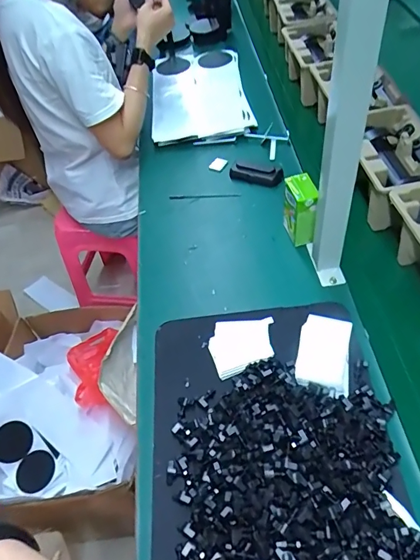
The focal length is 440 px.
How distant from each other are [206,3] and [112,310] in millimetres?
970

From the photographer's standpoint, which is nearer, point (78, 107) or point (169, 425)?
point (169, 425)

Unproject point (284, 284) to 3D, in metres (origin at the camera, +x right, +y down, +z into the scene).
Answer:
(0.123, 0.007, 0.719)

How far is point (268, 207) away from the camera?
2.734 feet

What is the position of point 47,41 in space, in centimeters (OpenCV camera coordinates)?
(-31.0, -45.5, 83.2)

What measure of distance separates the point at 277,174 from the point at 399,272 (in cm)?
29.9

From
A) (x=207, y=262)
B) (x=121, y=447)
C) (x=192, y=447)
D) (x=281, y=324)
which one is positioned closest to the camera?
(x=192, y=447)

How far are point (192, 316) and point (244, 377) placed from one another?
141 millimetres

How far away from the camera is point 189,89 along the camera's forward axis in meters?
1.152

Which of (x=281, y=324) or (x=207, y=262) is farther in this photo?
(x=207, y=262)

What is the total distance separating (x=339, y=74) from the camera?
489 mm

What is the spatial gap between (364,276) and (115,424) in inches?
26.02

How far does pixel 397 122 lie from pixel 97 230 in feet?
2.431

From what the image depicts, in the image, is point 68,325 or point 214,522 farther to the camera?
point 68,325

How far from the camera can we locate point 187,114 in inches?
44.03

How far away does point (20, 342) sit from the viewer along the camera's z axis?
3.944 feet

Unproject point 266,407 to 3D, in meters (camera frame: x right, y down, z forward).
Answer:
(0.072, 0.163, 0.557)

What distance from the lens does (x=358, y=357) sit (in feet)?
1.997

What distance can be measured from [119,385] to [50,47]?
697mm

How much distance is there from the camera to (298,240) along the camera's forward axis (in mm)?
759

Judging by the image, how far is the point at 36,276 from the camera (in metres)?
1.633

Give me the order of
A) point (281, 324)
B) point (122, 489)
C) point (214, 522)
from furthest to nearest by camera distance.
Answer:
point (122, 489)
point (281, 324)
point (214, 522)

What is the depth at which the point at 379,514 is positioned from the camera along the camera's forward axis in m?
0.475
